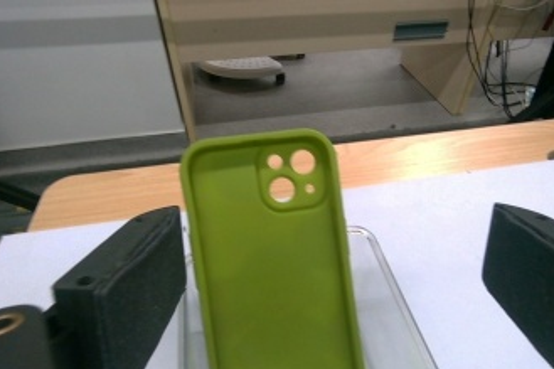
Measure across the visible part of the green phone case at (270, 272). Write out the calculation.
True span ≈ 7.3 cm
Endpoints: (198, 283), (348, 262)
Span in pixels = √((348 − 198)² + (283 − 262)²) = 151 px
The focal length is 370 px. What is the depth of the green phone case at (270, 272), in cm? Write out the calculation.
Depth = focal length × true span ÷ span in pixels = 370 × 7.3 ÷ 151 = 17.9 cm
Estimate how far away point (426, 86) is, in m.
1.791
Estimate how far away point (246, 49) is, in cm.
127.4
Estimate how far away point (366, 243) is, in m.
0.284
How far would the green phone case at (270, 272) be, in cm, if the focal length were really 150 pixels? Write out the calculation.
Depth = focal length × true span ÷ span in pixels = 150 × 7.3 ÷ 151 = 7.3 cm
